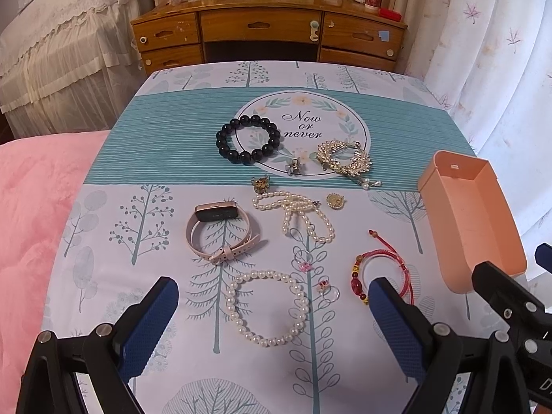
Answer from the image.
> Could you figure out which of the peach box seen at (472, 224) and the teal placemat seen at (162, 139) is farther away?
teal placemat
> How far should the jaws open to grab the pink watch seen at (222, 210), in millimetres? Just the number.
73
